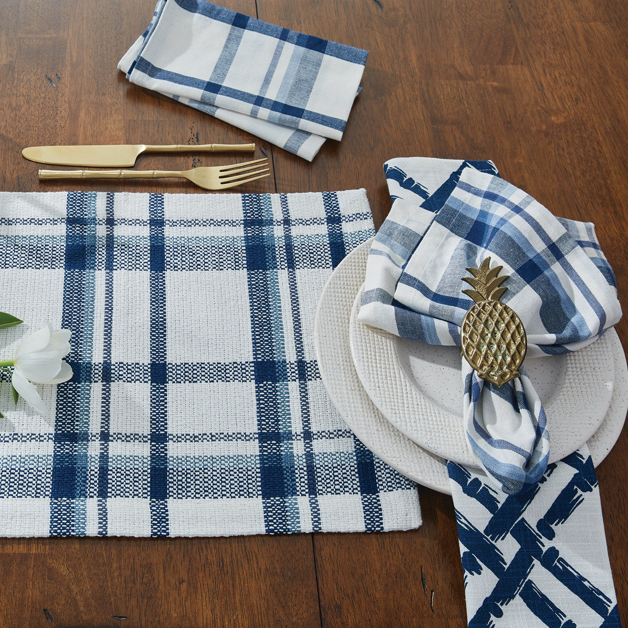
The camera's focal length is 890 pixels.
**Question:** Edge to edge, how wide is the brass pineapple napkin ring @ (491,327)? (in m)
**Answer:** 0.050 metres

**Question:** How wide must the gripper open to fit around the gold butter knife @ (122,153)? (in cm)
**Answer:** 2.2 centimetres

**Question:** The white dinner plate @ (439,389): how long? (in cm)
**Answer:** 20.5 centimetres

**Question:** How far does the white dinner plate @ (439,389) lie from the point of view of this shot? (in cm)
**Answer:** 74.1 centimetres

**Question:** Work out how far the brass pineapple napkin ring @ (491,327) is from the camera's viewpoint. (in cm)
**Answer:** 71.3 centimetres

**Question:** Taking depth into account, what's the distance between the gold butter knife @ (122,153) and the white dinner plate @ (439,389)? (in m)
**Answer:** 0.384 metres

